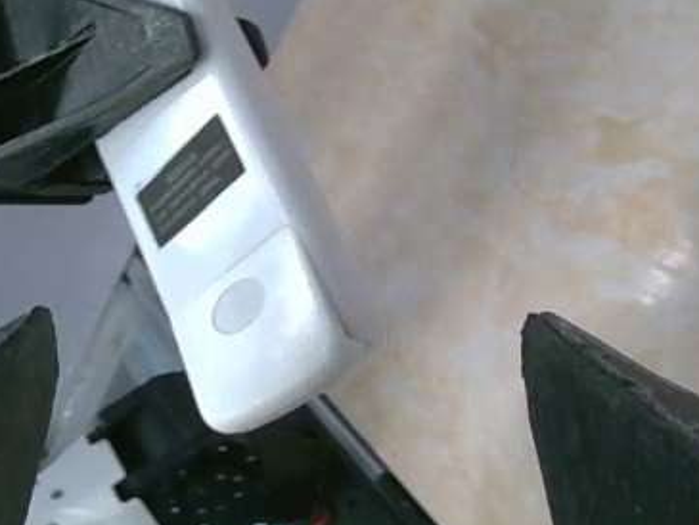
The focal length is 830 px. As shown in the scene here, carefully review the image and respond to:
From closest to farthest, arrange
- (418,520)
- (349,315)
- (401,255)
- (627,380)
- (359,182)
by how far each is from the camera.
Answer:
(627,380), (349,315), (418,520), (401,255), (359,182)

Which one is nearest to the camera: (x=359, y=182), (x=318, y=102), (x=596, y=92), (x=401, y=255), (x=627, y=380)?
(x=627, y=380)

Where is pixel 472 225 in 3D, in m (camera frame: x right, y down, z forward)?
(0.076, -0.024, 0.520)

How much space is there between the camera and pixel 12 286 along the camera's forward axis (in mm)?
727

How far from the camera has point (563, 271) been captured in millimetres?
470

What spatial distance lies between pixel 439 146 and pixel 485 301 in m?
0.112

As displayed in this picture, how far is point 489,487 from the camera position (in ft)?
1.579

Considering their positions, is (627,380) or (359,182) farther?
(359,182)

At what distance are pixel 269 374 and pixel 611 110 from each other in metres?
0.338

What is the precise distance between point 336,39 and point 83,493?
377 millimetres

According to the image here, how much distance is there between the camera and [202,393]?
0.205 metres

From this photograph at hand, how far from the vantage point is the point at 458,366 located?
0.509 metres

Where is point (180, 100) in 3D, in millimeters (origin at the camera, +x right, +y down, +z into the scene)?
(-43, -41, 206)

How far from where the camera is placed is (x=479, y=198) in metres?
0.518

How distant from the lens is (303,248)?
187 millimetres

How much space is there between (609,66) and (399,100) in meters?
0.157

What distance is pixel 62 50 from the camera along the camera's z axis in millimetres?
215

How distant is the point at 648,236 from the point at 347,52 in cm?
28.5

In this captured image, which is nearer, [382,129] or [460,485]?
[460,485]

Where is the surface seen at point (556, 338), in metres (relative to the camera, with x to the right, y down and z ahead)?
(0.032, 0.012, 0.133)

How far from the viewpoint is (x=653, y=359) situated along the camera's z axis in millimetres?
428

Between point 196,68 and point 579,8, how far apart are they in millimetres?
353
